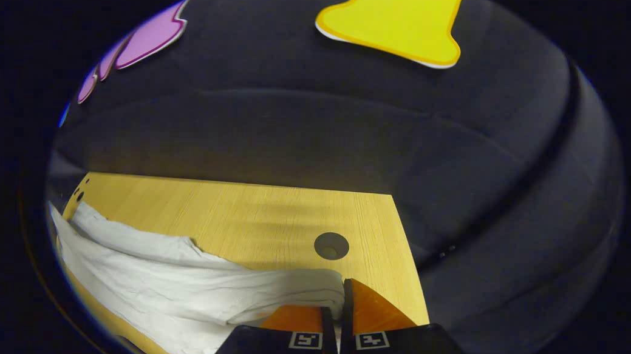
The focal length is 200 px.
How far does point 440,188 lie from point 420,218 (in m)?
0.095

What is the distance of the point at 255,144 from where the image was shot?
0.269m

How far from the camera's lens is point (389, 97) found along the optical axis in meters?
0.215

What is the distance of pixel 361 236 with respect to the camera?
0.253 metres

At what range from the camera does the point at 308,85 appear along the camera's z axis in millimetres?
212

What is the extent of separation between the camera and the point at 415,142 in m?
0.257

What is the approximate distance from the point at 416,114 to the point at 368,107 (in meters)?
0.070

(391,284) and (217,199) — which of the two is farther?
(217,199)

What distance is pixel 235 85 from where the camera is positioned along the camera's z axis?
20.9cm

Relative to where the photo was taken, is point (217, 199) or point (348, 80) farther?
point (217, 199)

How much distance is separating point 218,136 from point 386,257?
1.015 feet

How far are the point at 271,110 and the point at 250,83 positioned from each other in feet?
0.169

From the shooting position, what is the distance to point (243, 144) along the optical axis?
27.0cm

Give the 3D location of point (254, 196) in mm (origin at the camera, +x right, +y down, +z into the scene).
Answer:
(-99, 33, 299)

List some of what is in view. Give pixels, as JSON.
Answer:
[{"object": "trousers", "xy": [189, 288]}]

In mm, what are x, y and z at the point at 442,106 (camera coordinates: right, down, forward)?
(171, -118, 211)

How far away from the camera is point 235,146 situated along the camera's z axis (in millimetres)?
272
